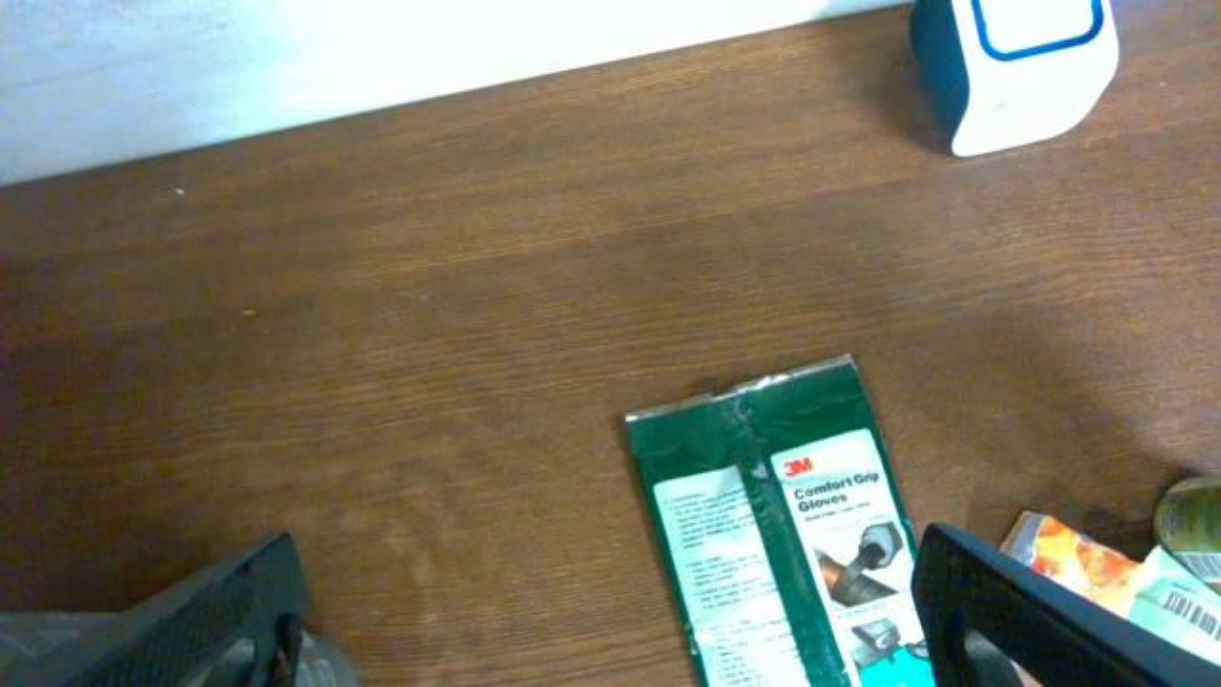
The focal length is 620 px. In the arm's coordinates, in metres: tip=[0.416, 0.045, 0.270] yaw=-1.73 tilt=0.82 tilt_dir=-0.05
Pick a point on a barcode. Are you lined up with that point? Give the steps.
Barcode: pixel (1176, 603)
Going straight down, the gripper lands at: (661, 571)
Offset right in the image ≈ 0.254 m
Offset up in the image ≈ -0.014 m
Image right, in the arm's axes = (cos(yaw), sin(yaw)) = (cos(-1.73), sin(-1.73)) = (-0.159, -0.987)
Image up, in the arm's axes = (-sin(yaw), cos(yaw)) = (0.987, -0.159)
Move = offset right × image right + offset up × image up = 0.254 × (-0.159, -0.987) + (-0.014) × (0.987, -0.159) = (-0.054, -0.248) m
New position = tip + move = (0.416, 0.045) + (-0.054, -0.248) = (0.362, -0.203) m
Length of the move = √((-0.054)² + (-0.248)²) = 0.254 m
Lined up (within 0.02 m)? 0.254 ≥ 0.02, so no
